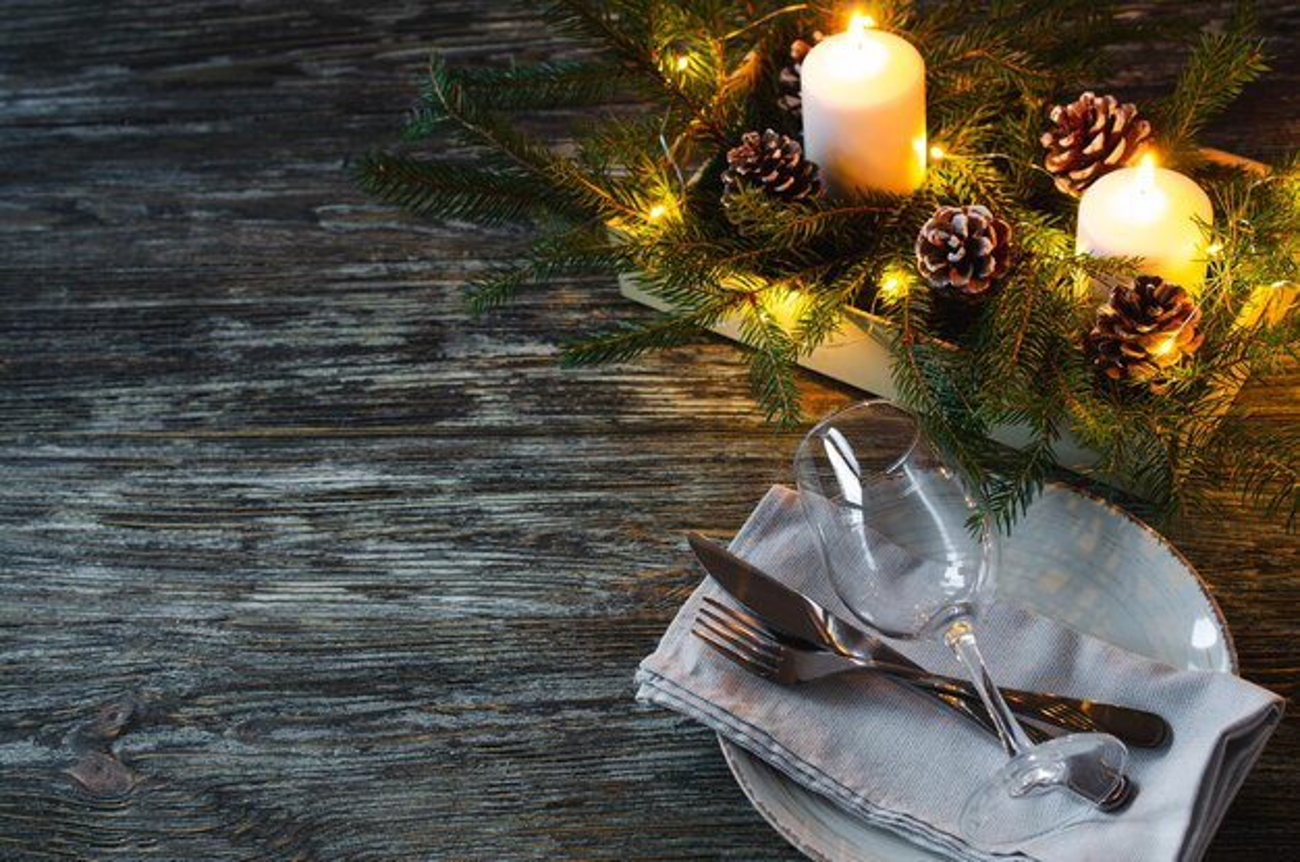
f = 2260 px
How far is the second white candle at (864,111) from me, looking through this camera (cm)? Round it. 107 cm
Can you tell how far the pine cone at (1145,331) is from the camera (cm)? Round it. 99 cm
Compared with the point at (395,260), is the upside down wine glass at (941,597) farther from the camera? no
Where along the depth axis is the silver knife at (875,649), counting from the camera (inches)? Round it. 37 in
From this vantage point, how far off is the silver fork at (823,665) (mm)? 945 mm
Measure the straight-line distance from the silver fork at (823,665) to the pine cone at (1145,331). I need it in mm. 209 mm
